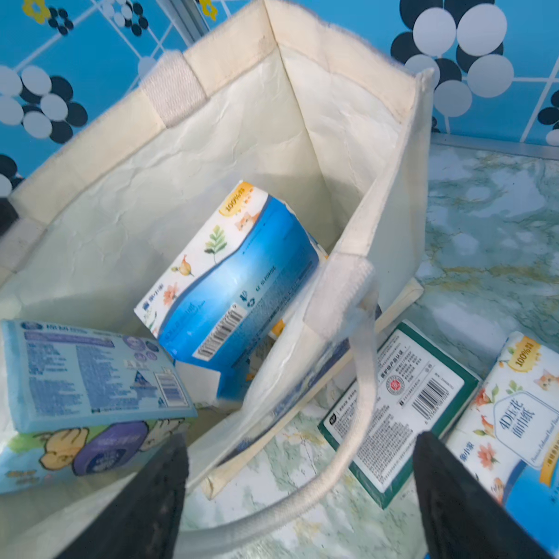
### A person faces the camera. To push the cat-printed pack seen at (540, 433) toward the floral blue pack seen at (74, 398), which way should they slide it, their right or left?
right

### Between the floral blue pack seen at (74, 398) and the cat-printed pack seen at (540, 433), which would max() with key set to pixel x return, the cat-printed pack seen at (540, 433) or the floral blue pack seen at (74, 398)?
the cat-printed pack

